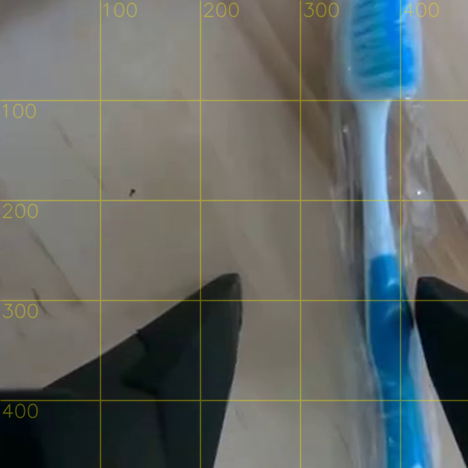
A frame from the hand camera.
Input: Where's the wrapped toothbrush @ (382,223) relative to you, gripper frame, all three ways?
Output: 1.2 cm to the right, 1.7 cm up, 0.2 cm forward
